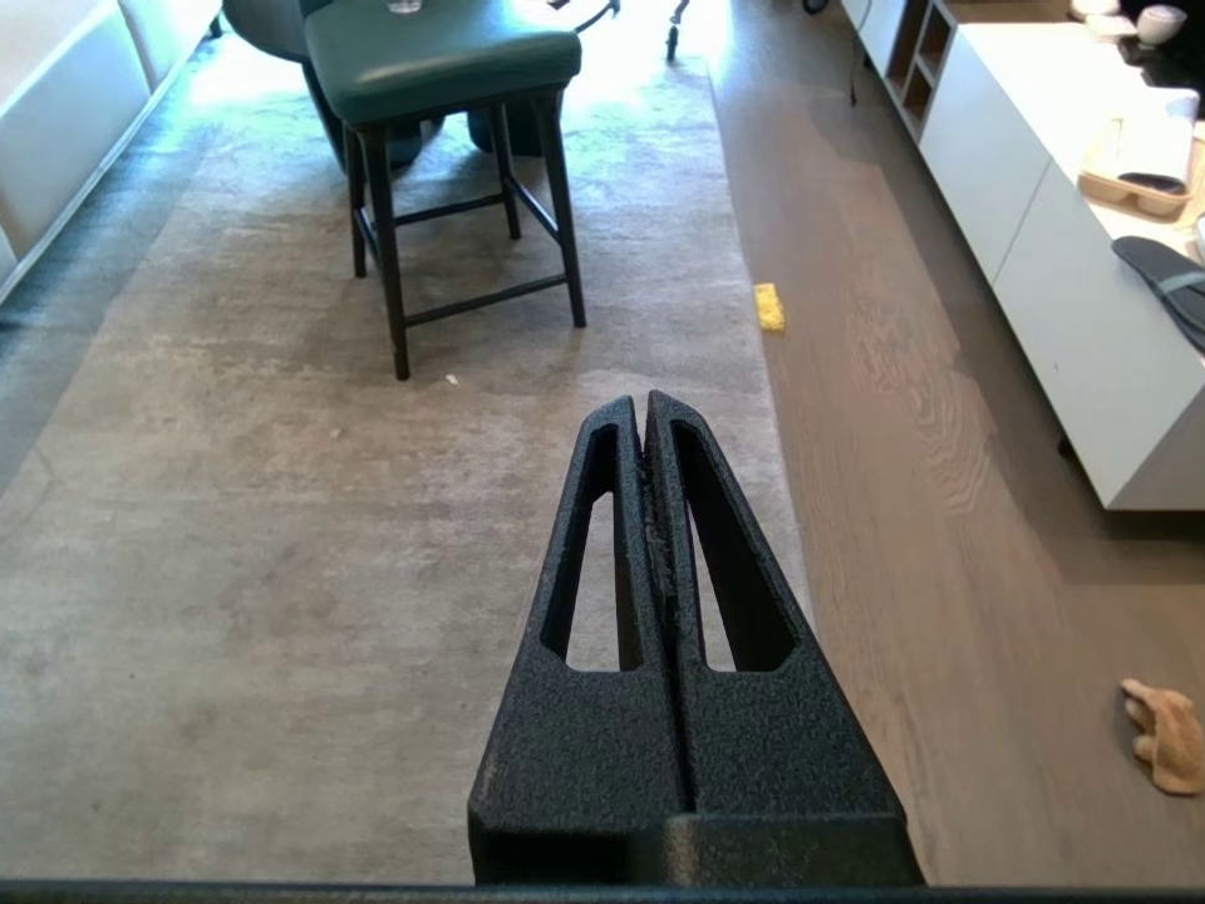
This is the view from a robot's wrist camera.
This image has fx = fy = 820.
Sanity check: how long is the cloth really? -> It's 5.5 in long.
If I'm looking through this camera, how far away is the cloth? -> Roughly 42.3 in.
